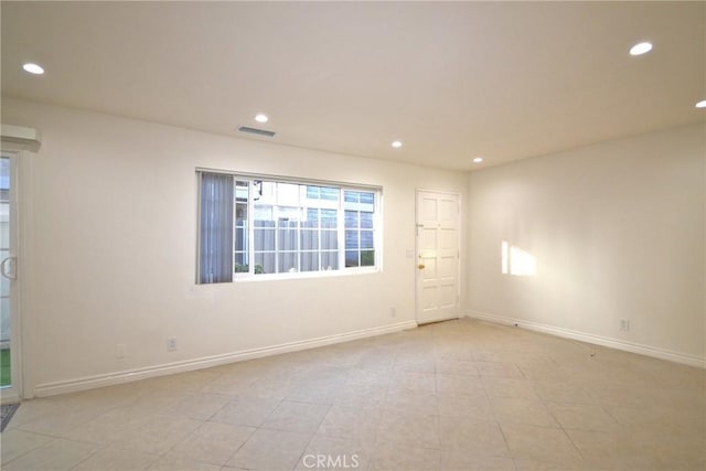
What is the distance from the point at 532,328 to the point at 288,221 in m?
3.86

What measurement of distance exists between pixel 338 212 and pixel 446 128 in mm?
1785

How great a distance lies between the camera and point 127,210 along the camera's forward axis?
3.11 m

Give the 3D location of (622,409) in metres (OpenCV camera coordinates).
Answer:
(2.13, 1.38, 2.54)

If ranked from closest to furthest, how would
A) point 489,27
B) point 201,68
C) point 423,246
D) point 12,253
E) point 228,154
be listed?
point 489,27, point 201,68, point 12,253, point 228,154, point 423,246

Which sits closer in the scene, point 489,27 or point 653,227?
point 489,27

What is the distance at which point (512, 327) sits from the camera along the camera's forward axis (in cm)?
492

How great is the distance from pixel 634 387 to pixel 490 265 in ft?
8.54

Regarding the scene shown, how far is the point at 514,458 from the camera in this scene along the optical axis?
6.53 feet

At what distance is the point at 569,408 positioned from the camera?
256 centimetres

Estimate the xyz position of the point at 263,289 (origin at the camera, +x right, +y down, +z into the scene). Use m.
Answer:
(-1.06, 0.64, 3.79)

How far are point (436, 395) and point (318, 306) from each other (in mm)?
1855

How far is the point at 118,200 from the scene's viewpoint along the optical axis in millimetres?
3072

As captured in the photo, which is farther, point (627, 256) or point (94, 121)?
point (627, 256)

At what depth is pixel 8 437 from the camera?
2186mm

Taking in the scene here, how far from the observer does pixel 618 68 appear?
2.25 metres

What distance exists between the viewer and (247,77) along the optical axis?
2383 mm

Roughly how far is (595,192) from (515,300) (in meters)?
1.88

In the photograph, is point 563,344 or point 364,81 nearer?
point 364,81

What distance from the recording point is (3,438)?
2172 mm

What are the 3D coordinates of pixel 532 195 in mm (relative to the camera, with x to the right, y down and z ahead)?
(2670, -591, 4785)

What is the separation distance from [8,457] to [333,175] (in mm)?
3688

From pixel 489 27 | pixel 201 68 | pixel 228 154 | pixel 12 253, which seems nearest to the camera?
pixel 489 27
